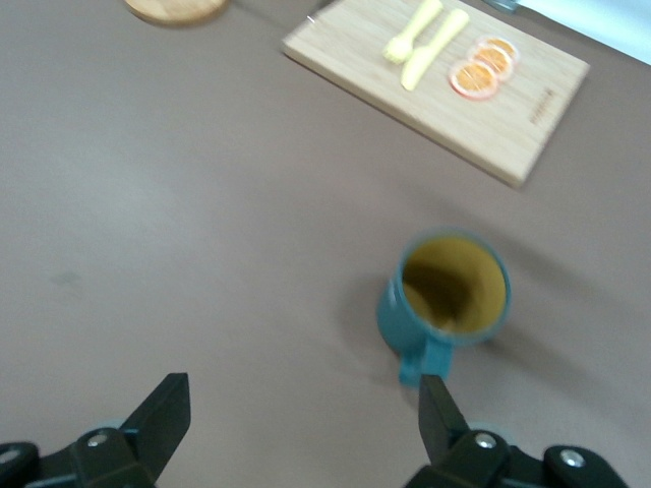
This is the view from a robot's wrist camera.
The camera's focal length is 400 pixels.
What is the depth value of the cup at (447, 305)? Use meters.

~0.364 m.

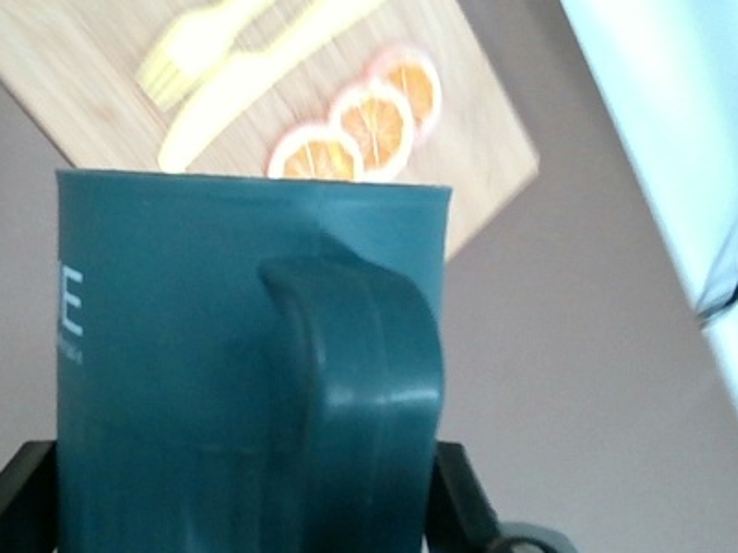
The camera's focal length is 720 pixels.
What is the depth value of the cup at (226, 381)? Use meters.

~0.105 m.

